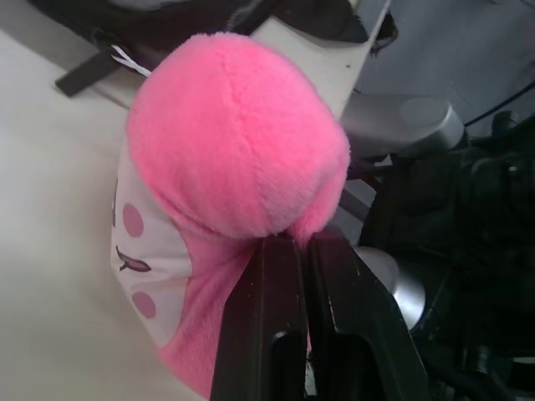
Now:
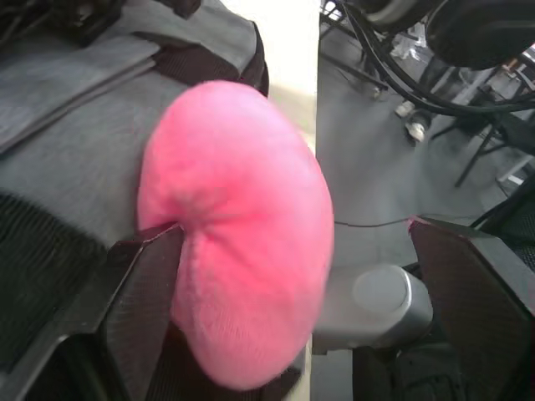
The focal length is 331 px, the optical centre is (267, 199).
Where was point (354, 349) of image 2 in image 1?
[376, 156]
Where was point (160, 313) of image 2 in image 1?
on the gripper
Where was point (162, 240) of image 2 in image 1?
on the gripper
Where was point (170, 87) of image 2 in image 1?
out of view
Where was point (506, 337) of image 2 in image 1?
on the gripper
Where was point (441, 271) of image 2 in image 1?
on the gripper
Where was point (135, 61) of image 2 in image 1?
out of view
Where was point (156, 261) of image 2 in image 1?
on the gripper
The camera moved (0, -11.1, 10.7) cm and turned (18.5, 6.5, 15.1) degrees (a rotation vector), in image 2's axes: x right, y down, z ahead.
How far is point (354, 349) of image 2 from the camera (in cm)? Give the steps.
In image 1: (376, 156)
Lens distortion: small
Without the rotation = (376, 156) rotated by (-18.5, -6.5, -15.1) degrees = (335, 241)
Parallax in y = 241 - 349 = -108 px
Pixels from centre = 241 - 199 = 42 px
Depth = (focal length · move down - pixels from centre · move ahead) / parallax = (331 · (-11.1) - 42 · 10.7) / (-108) = (-3674.1 - 449.4) / (-108) = -4123.5 / (-108) = 38.2 cm
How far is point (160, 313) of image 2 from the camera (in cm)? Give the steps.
In image 1: it moves with the camera, so can't triangulate
Estimated depth ≈ 7.8 cm
